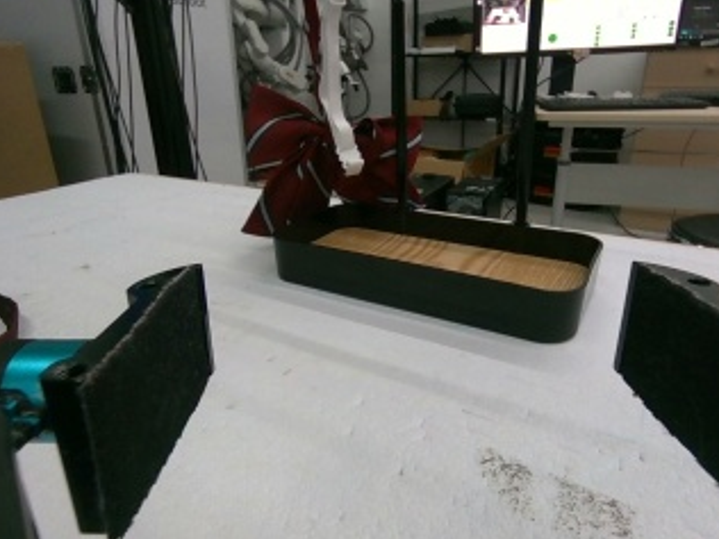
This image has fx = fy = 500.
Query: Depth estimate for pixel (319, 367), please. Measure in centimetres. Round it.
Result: Approx. 24 cm
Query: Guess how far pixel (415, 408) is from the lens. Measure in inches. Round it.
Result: Approx. 8 in
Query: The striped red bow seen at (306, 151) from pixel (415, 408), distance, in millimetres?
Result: Approx. 216 mm
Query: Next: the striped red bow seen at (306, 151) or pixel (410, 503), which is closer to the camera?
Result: Pixel (410, 503)
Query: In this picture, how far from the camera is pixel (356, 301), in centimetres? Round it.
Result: Approx. 30 cm
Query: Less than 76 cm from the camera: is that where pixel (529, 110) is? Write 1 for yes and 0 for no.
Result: 1
